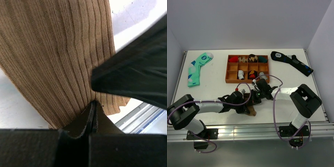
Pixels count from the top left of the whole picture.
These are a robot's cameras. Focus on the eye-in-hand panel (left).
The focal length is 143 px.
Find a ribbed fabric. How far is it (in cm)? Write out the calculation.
Pixel: (54, 54)
Edge pixels: (1, 68), (113, 44)
Size in pixels = sqrt((113 - 1)**2 + (68 - 44)**2) = 115 px
True size ~ 8.6 cm
Distance = focal length * true size / size in pixels = 143 * 8.6 / 115 = 10.7 cm
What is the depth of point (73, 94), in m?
0.12
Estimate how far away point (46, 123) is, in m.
0.13
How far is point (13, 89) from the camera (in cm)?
10.0
